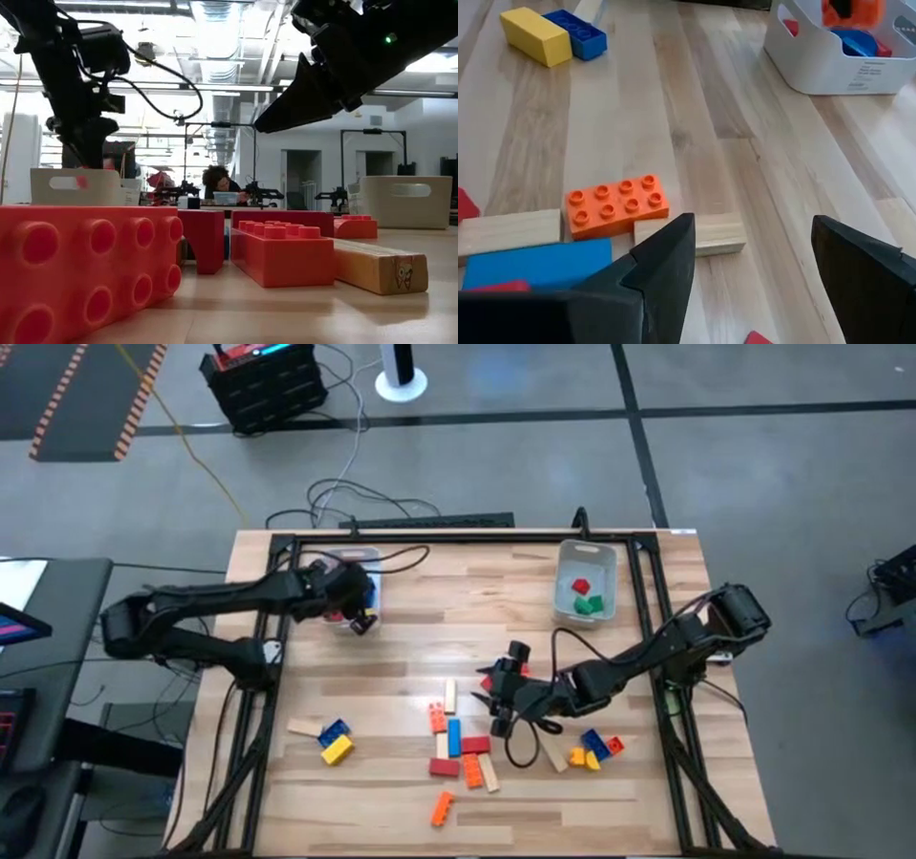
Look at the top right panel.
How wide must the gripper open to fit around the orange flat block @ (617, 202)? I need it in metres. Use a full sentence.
To fit around the orange flat block @ (617, 202), the fingers should spread 0.035 m.
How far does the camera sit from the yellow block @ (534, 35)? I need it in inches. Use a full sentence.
The distance between the lens and the yellow block @ (534, 35) is 11.4 in.
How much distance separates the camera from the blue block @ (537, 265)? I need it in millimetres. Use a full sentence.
The blue block @ (537, 265) lies at roughly 177 mm from the camera.
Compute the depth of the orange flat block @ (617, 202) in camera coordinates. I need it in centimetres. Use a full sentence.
Looking through the camera, the orange flat block @ (617, 202) is about 20.7 cm away.
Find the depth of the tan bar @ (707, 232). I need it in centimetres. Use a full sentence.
The distance between the lens and the tan bar @ (707, 232) is 21.4 cm.
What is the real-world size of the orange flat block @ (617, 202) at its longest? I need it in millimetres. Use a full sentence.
In real life, the orange flat block @ (617, 202) is about 62 mm long.
